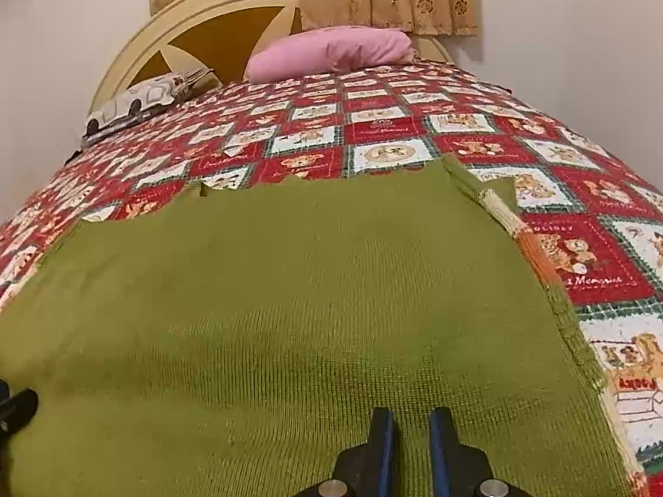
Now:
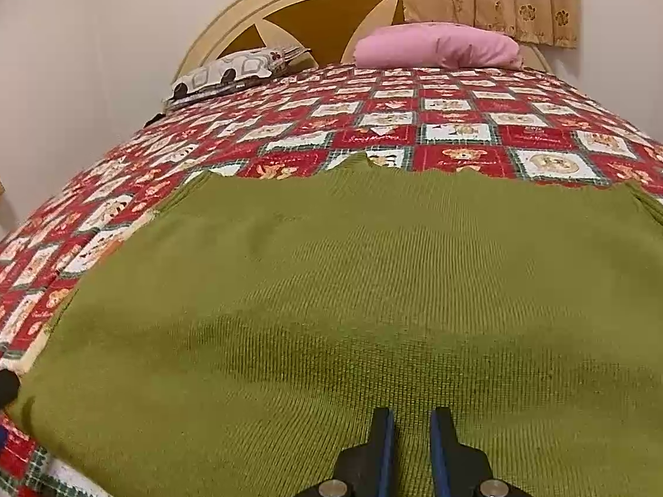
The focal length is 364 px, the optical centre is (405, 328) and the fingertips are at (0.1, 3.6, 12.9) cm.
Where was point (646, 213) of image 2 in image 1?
[452, 185]
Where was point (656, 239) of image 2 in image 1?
[458, 209]
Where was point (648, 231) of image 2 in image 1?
[451, 203]
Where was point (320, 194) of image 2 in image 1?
[150, 229]
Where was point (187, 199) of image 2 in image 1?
[60, 249]
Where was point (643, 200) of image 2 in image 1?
[454, 173]
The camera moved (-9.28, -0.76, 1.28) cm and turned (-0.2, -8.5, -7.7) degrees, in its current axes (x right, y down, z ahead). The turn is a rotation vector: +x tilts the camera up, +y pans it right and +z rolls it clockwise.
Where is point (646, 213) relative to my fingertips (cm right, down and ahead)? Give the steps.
In image 1: (452, 185)
Lens distortion: too large to triangulate
Depth by eye ≈ 20.1 cm
Right of the camera ≈ 16.5 cm
Down from the camera ≈ -7.9 cm
From the fingertips = (right, down, depth) - fingertips = (16.5, -7.9, 20.1) - (0.1, 3.6, 12.9) = (16.4, -11.5, 7.2) cm
Is that point where the fingertips would close? no
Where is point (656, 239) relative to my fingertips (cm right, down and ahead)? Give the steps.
In image 1: (458, 209)
Lens distortion: too large to triangulate
Depth by eye ≈ 17.5 cm
Right of the camera ≈ 15.0 cm
Down from the camera ≈ -5.4 cm
From the fingertips = (right, down, depth) - fingertips = (15.0, -5.4, 17.5) - (0.1, 3.6, 12.9) = (14.9, -9.0, 4.6) cm
Is that point where the fingertips would close? no
